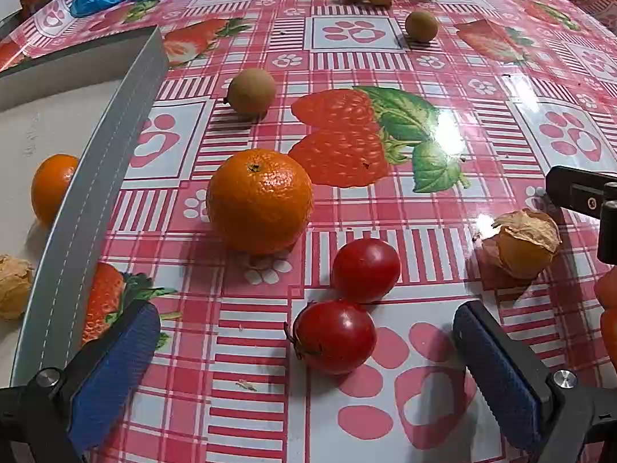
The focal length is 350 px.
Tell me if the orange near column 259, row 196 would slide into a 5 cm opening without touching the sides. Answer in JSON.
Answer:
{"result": true}
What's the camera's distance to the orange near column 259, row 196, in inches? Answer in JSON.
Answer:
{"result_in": 4.5}
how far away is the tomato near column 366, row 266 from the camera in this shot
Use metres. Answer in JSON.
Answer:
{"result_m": 0.111}
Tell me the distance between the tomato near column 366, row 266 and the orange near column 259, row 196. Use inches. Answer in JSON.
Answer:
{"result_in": 1.6}
